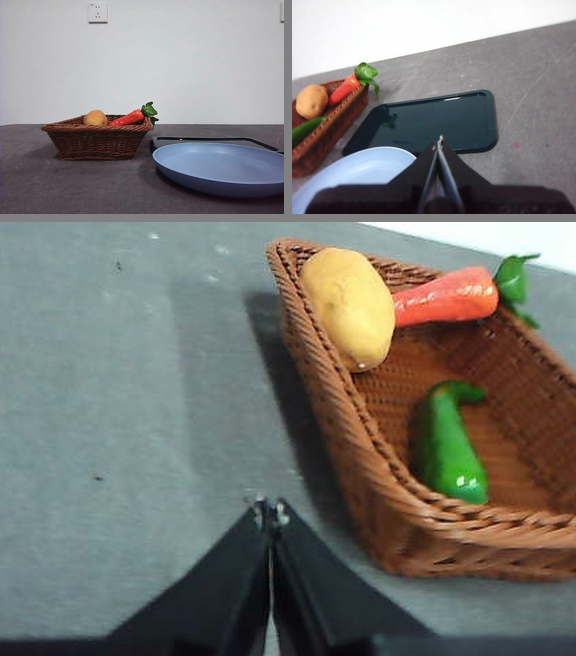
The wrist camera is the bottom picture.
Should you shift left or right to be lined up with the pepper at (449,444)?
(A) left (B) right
(B)
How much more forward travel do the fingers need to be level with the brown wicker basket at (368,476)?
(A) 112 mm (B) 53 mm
(A)
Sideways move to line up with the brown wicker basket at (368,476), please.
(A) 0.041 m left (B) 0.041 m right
(B)
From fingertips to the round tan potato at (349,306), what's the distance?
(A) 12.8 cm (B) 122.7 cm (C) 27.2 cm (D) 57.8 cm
(C)
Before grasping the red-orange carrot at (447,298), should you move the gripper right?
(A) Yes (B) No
(A)
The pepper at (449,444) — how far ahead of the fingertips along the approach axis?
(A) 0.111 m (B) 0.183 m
(B)
